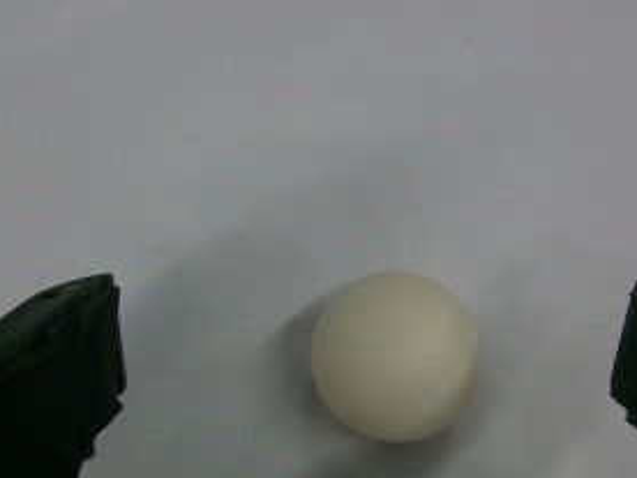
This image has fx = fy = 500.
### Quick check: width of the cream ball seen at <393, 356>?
3.8 cm wide.

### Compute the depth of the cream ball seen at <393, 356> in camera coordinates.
Somewhere near 10.6 cm.

